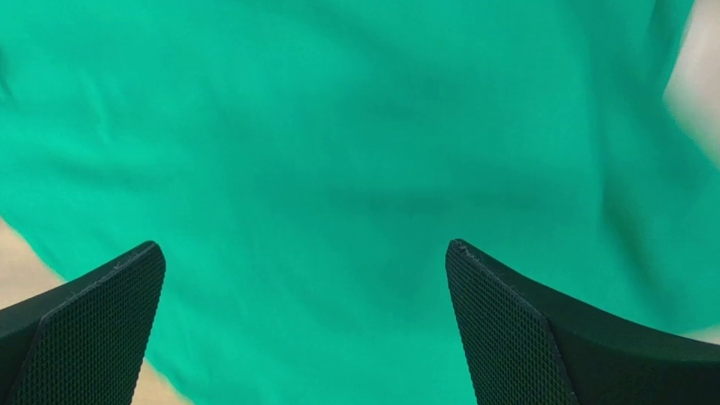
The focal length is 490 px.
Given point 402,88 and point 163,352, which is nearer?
point 402,88

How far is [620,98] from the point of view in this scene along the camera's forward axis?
0.227 m

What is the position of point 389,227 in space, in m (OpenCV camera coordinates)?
(0.015, 0.013, 0.266)

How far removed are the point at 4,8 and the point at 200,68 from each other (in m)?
0.134

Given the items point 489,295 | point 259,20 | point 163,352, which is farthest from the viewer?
point 163,352

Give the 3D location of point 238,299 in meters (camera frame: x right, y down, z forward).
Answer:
(-0.074, 0.060, 0.297)

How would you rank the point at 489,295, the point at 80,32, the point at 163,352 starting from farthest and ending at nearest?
the point at 163,352
the point at 80,32
the point at 489,295

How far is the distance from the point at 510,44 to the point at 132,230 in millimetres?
242

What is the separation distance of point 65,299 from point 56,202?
0.254 metres

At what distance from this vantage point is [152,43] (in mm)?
262

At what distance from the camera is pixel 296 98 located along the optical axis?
0.843 ft

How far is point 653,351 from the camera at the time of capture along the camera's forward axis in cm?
7.0

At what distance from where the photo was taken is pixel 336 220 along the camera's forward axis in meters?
0.271

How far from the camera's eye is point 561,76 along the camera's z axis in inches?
9.01

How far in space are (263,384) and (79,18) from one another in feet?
0.809

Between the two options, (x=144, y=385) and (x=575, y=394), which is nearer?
(x=575, y=394)

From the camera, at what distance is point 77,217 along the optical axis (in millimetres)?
306

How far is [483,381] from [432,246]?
0.143 meters

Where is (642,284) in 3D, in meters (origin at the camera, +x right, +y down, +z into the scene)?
(0.134, 0.039, 0.247)

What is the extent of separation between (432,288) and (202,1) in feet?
0.645

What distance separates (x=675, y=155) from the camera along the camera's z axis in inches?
9.02

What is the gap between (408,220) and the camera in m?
0.263

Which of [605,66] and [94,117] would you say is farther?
[94,117]
